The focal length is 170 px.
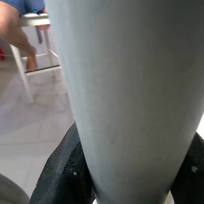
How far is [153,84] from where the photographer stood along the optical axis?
0.046 meters

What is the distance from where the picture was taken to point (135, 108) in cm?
5.0

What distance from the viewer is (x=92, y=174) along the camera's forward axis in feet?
0.206

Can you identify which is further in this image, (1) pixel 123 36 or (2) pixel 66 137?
(2) pixel 66 137

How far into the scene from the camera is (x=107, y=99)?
0.050 metres

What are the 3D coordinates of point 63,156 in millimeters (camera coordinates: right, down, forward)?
(-13, 19, 60)

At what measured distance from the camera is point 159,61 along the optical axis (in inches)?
1.69

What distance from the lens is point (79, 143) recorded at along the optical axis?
64 millimetres

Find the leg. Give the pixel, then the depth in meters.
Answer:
[145,85], 0.046 meters

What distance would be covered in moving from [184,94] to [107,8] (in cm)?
3.1

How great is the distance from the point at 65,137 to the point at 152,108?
0.037 m

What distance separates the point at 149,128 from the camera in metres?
0.053

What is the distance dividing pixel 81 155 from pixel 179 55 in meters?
0.045

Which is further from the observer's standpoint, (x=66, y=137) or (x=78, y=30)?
(x=66, y=137)

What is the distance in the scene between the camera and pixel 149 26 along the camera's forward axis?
0.129 feet

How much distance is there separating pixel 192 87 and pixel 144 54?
18 millimetres

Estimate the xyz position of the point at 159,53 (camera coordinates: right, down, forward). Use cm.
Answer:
(1.4, -1.2, 4.2)
